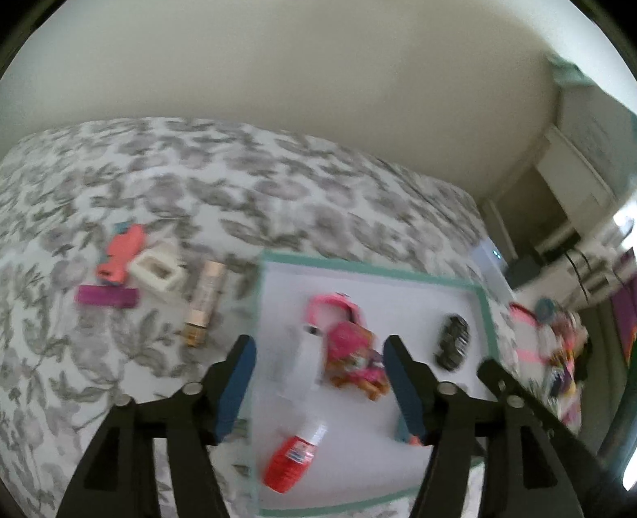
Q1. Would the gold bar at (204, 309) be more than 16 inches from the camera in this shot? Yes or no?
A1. no

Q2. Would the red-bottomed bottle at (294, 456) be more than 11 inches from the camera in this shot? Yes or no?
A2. no

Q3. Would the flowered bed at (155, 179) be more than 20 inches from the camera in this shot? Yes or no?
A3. no

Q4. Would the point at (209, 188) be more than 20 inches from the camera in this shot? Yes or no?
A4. no

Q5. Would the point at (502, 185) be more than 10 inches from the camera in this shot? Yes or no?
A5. yes

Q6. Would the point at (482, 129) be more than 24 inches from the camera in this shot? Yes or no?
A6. no

